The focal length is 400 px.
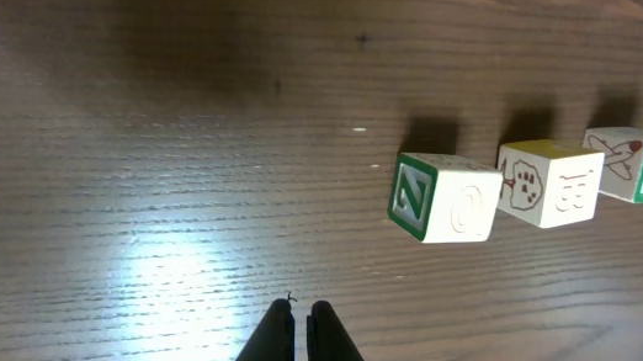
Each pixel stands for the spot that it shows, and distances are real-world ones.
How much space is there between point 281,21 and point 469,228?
106 millimetres

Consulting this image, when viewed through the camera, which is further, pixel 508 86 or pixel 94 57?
pixel 508 86

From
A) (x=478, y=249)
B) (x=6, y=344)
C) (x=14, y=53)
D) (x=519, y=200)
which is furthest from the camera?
(x=478, y=249)

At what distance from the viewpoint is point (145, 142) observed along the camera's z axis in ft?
0.456

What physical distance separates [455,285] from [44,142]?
0.627 ft

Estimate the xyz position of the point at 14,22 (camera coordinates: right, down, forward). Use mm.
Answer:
(-94, -49, 117)

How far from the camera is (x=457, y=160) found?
17.0 centimetres

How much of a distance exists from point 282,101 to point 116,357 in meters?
0.123

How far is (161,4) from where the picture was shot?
0.129 m

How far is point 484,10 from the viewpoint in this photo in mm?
170

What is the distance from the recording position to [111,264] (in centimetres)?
14.6

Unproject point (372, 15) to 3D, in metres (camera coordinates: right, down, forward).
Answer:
(0.020, -0.064, 0.155)

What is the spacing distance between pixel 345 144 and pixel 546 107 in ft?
0.341

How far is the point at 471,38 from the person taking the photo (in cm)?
17.2

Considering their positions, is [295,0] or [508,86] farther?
[508,86]

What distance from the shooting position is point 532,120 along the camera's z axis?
0.639 ft

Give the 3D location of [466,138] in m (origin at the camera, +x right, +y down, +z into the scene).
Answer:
(0.065, -0.019, 0.185)

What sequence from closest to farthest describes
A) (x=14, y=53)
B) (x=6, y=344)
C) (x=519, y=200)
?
(x=14, y=53) → (x=6, y=344) → (x=519, y=200)

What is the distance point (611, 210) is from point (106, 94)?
0.260 metres

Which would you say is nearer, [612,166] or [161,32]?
[161,32]

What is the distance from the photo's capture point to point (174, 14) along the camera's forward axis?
0.430 feet

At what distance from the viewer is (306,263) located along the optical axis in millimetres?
175

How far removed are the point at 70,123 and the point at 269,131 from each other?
0.068 metres
